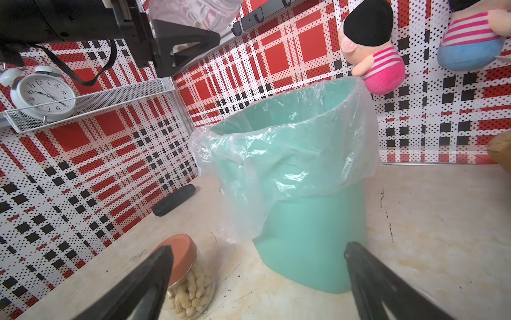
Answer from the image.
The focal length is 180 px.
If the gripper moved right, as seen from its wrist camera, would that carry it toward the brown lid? no
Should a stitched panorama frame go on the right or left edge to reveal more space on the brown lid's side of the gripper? left
